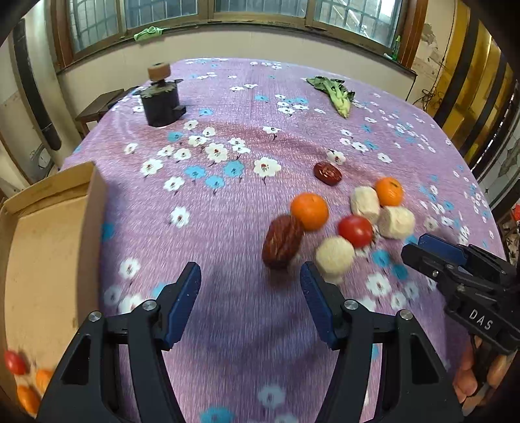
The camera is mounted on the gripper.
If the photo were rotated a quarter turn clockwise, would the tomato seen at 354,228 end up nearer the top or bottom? bottom
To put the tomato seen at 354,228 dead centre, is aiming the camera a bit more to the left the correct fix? no
